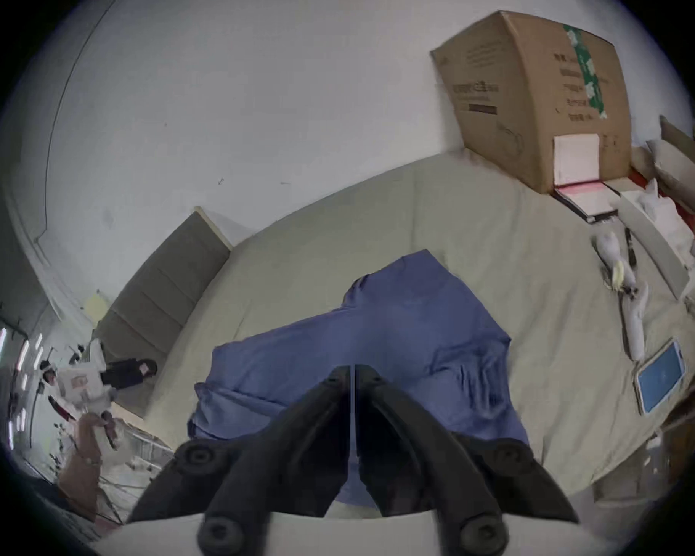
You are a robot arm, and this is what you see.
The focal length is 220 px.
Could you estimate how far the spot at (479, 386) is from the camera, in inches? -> about 9.1in
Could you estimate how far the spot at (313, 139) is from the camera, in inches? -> about 35.0in
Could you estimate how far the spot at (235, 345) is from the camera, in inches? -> about 20.8in
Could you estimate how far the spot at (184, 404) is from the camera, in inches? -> about 17.9in
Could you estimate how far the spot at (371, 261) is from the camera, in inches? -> about 20.2in
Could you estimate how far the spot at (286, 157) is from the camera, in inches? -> about 37.4in
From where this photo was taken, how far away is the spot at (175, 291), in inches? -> about 33.8in
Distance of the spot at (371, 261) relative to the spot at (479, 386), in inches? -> about 14.0in
